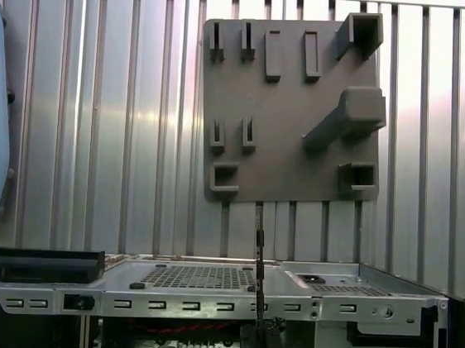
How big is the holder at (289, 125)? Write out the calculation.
Real size ~ 21.6 cm
Edge pixels: (293, 21), (296, 200)
Size in the image = sqrt((296 - 293)**2 + (200 - 21)**2) = 179 px
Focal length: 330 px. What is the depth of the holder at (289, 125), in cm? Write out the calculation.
Depth = focal length * real size / size in the image = 330 * 21.6 / 179 = 39.8 cm
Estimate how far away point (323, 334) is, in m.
0.23
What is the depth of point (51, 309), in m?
0.21
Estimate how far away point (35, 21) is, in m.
0.39
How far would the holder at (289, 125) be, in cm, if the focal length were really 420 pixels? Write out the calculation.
Depth = focal length * real size / size in the image = 420 * 21.6 / 179 = 50.7 cm
